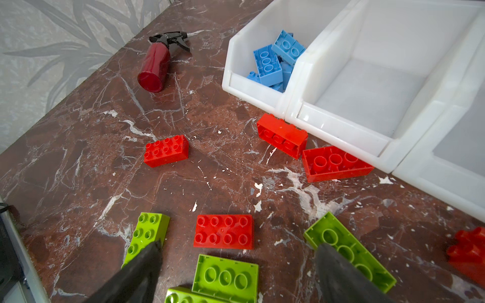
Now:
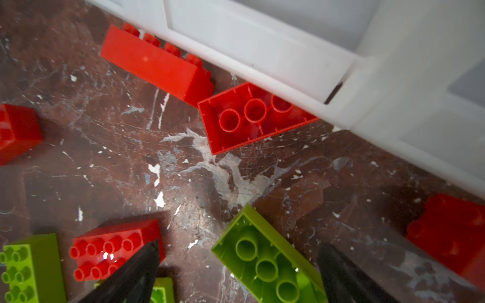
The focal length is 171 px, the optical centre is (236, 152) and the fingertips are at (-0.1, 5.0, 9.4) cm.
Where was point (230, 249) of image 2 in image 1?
[317, 235]
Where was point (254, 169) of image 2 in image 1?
[328, 196]
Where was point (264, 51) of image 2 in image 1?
[345, 131]
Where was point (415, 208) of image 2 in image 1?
[449, 240]
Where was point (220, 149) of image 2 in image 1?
[315, 174]
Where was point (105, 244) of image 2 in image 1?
[225, 219]
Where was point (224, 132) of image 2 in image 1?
[317, 166]
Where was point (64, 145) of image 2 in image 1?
[199, 163]
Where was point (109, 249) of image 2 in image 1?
[227, 223]
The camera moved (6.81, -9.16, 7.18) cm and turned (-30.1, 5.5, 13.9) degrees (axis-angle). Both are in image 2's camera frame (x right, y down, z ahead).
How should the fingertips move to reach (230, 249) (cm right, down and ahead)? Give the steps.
Match in image 1: (317, 235)
Lens distortion: small
With the camera's turn undone = (317, 235) rotated by (30.1, -5.5, -13.9) degrees = (298, 122)
Disparity in y = 122 - 249 = -127 px
Pixels from centre = 122 - 152 = -30 px
Depth = (focal length · move down - pixels from centre · move ahead) / disparity = (171 · (-9.16) - (-30) · 7.18) / (-127) = (-1566.36 - (-215.4)) / (-127) = -1350.96 / (-127) = 10.6 cm
Right of the camera ≈ -0.4 cm
Down from the camera ≈ 5.6 cm
From the fingertips = (right, down, depth) - fingertips = (-0.4, 5.6, 10.6) - (-0.1, 5.0, 9.4) = (-0.3, 0.6, 1.2) cm
Would closing now pinch that exact spot? maybe
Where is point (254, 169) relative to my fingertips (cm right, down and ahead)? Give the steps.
Match in image 1: (328, 196)
Lens distortion: small
With the camera's turn undone = (328, 196) rotated by (30.1, -5.5, -13.9) degrees = (307, 83)
Disparity in y = 83 - 169 = -86 px
Pixels from centre = 83 - 152 = -69 px
Depth = (focal length · move down - pixels from centre · move ahead) / disparity = (171 · (-9.16) - (-69) · 7.18) / (-86) = (-1566.36 - (-495.42)) / (-86) = -1070.94 / (-86) = 12.5 cm
Right of the camera ≈ 1.4 cm
Down from the camera ≈ 1.1 cm
From the fingertips = (right, down, depth) - fingertips = (1.4, 1.1, 12.5) - (-0.1, 5.0, 9.4) = (1.5, -3.9, 3.1) cm
Would closing now pinch that exact spot? no
